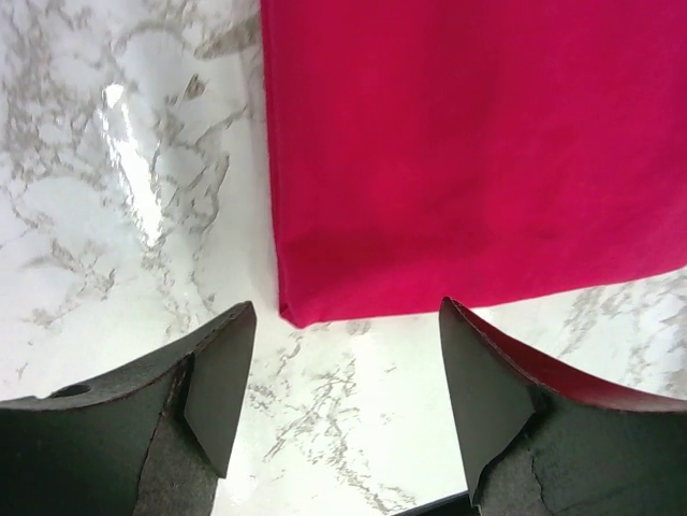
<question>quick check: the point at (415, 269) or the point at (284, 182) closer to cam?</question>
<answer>point at (284, 182)</answer>
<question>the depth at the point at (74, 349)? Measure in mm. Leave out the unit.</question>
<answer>176</answer>
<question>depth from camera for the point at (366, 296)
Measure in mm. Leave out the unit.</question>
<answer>193</answer>
